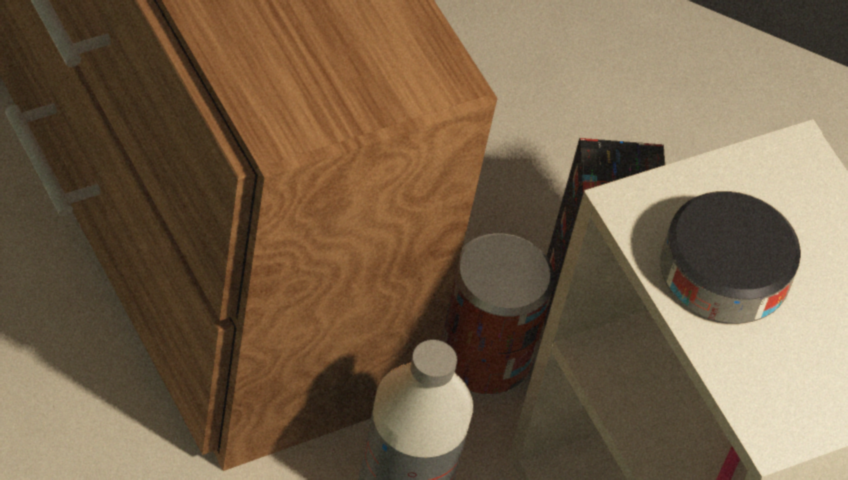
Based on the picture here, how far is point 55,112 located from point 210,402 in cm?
27.3

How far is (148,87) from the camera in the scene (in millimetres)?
1921

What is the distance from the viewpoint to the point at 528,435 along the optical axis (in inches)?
81.51

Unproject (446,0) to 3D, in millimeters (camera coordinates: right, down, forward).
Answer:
(19, -198, 2377)

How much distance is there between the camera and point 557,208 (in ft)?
7.414

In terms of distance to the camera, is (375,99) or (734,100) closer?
(375,99)

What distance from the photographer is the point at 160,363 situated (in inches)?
82.38

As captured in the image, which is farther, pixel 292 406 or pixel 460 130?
pixel 292 406

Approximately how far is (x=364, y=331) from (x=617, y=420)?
0.640 feet

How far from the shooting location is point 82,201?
214.9 centimetres

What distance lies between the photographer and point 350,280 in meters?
1.949

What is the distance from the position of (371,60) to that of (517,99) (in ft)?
1.523

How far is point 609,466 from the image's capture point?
6.904 feet

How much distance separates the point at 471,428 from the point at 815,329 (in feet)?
1.255

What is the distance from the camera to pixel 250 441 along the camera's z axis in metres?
2.058

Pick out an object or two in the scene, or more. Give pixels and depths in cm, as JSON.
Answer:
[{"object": "bottle", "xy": [419, 419], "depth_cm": 195.6}]

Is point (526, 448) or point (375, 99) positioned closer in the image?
point (375, 99)

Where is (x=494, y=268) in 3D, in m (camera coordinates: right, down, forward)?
(0.051, 0.021, 2.077)
